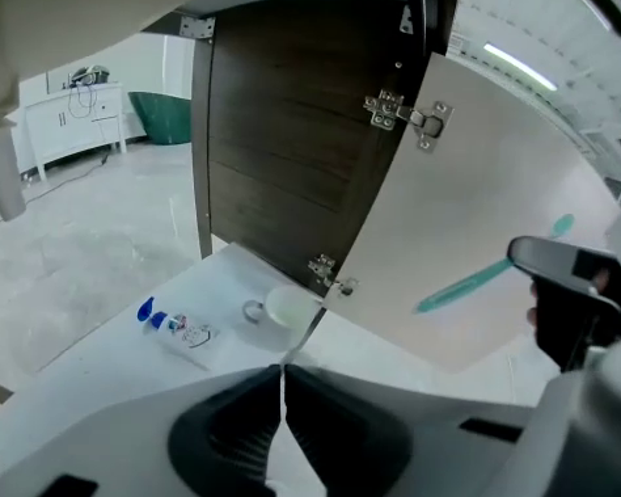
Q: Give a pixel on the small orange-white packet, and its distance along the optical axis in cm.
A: Not found.
Q: What depth would a depth sensor at the camera report for the white cabinet floor at (121, 362) in cm? A rough figure will do.
A: Roughly 19 centimeters.
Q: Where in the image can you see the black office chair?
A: Not in view.
Q: Where in the image can you see the small blue-capped tube?
A: (168, 323)
